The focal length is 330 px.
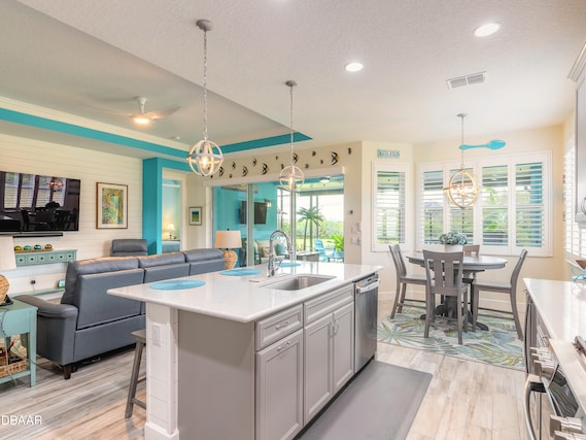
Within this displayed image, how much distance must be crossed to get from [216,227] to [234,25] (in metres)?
5.86

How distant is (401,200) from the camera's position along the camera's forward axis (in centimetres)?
600

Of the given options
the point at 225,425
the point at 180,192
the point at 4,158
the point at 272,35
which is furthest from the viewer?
the point at 180,192

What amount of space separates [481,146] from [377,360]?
4025 mm

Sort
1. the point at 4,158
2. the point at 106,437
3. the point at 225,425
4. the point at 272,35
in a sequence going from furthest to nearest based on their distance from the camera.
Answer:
the point at 4,158 > the point at 272,35 > the point at 106,437 > the point at 225,425

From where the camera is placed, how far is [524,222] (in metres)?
5.19

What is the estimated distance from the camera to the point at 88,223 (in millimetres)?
6181

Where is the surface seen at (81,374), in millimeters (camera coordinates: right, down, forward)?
(-1935, 1416, 3004)

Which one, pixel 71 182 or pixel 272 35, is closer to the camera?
pixel 272 35

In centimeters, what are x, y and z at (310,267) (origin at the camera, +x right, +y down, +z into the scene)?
(18, 48, 332)

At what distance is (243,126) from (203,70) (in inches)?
106

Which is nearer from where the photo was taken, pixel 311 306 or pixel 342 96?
pixel 311 306

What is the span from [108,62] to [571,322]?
4411mm

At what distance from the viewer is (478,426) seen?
2313 millimetres

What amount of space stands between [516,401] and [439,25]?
296 cm

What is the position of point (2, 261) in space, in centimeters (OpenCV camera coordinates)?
(-229, 33, 258)

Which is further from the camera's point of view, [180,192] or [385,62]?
[180,192]

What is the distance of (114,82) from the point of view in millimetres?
4047

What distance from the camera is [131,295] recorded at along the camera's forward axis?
6.90 feet

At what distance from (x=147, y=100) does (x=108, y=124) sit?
1552 millimetres

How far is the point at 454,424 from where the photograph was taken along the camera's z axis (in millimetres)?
2337

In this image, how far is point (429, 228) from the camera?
598cm

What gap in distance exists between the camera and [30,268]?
5.42 m
